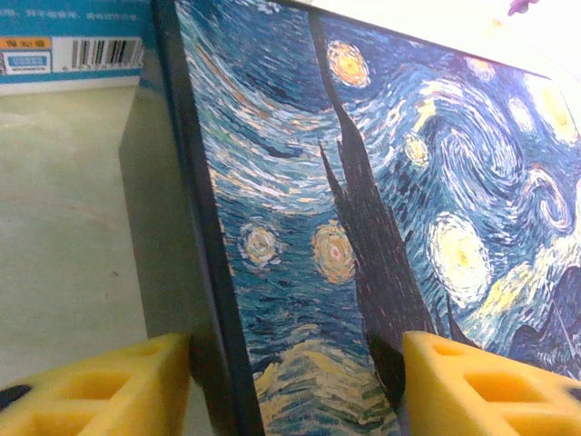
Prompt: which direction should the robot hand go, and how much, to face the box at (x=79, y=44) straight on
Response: left: 7.2cm, up: 6.5cm

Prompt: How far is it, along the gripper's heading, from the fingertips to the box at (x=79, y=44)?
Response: 5.9cm

